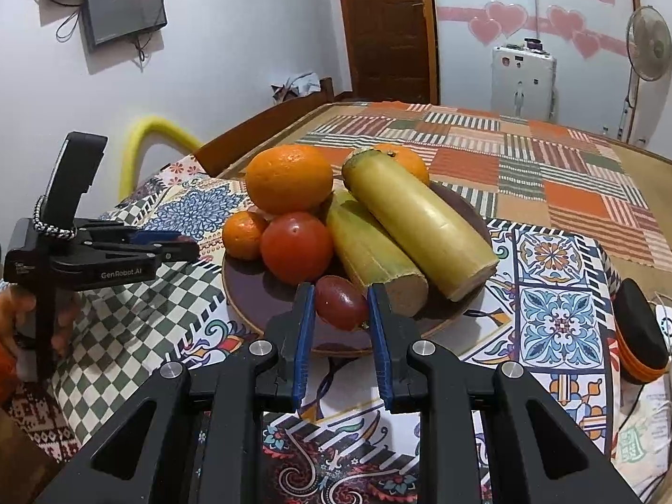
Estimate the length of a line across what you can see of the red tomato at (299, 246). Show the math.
Physical span ≈ 4.6 cm
Edge pixels: (262, 258), (330, 237)
Apparent span = √((330 − 262)² + (258 − 237)²) = 71 px
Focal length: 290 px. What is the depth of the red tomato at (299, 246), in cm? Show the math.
Depth = focal length × physical span / apparent span = 290 × 4.6 / 71 = 18.8 cm
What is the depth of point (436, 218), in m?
0.146
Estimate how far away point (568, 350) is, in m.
0.126
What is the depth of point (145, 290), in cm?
21.9
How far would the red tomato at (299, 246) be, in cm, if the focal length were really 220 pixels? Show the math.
Depth = focal length × physical span / apparent span = 220 × 4.6 / 71 = 14.3 cm
